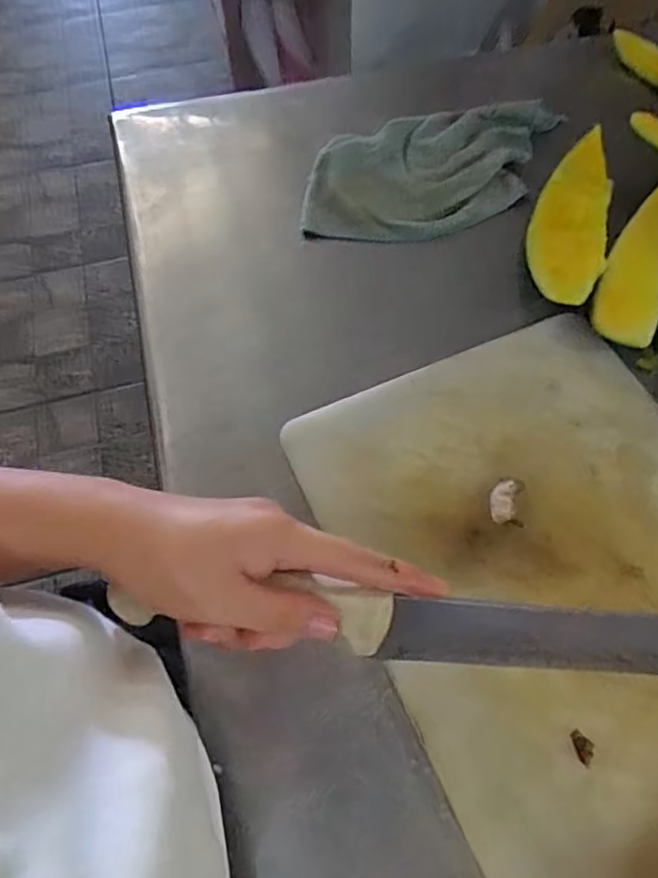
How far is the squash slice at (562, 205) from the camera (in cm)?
50.5
